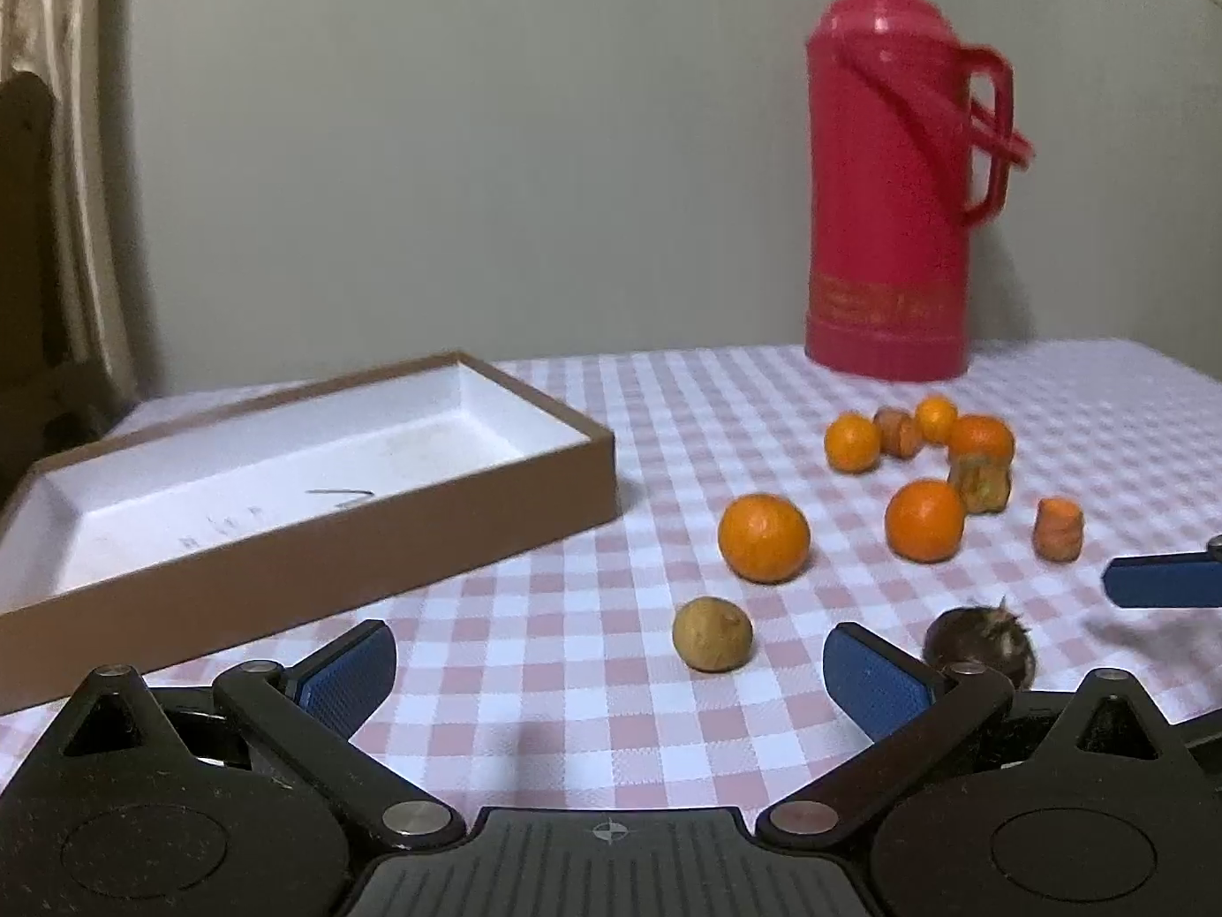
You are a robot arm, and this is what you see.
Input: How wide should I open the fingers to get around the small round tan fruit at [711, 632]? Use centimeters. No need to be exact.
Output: A gripper closing on the small round tan fruit at [711, 632] needs an opening of about 3 centimeters.
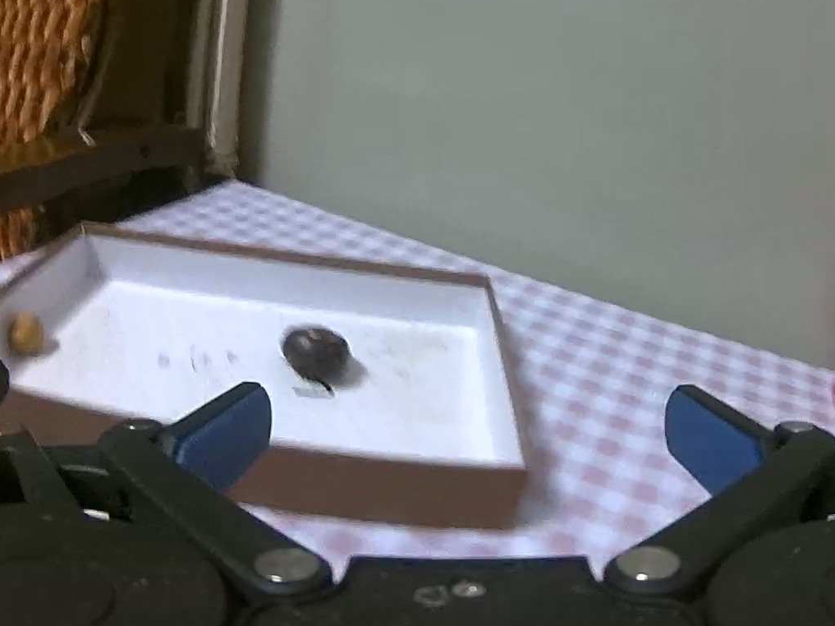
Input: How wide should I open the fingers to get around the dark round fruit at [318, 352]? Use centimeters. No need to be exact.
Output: A gripper closing on the dark round fruit at [318, 352] needs an opening of about 4 centimeters.
